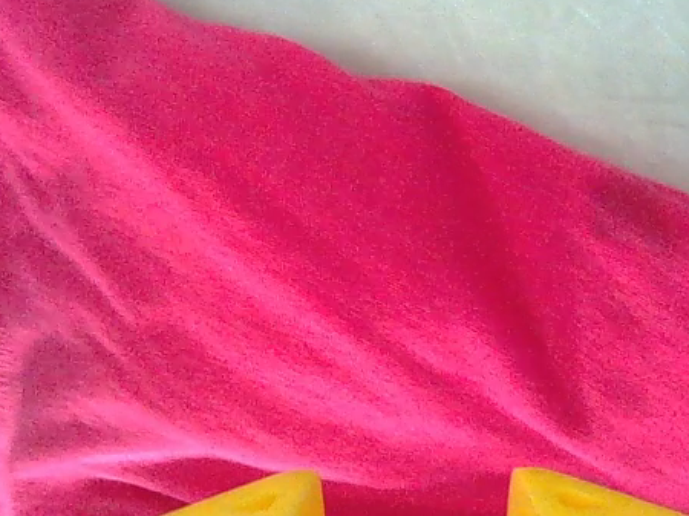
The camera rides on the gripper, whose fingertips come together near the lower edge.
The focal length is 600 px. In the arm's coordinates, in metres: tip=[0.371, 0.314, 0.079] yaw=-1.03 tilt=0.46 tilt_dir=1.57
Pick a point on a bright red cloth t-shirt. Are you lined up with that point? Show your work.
Bright red cloth t-shirt: pixel (222, 262)
Going straight down, the gripper lands at: (488, 393)
Gap right in the picture ≈ -0.068 m
Gap up in the picture ≈ 0.025 m
Picture right, in the arm's axes = (cos(yaw), sin(yaw)) = (cos(-1.03), sin(-1.03)) = (0.515, -0.857)
Picture up, in the arm's axes = (-sin(yaw), cos(yaw)) = (0.857, 0.515)
Move = gap right × picture right + gap up × picture up = -0.068 × (0.515, -0.857) + 0.025 × (0.857, 0.515) = (-0.014, 0.071) m
New position = tip + move = (0.371, 0.314) + (-0.014, 0.071) = (0.357, 0.385) m
Distance to move = √((-0.014)² + 0.071²) = 0.072 m
Lined up (within 0.02 m)? 0.072 ≥ 0.02, so no
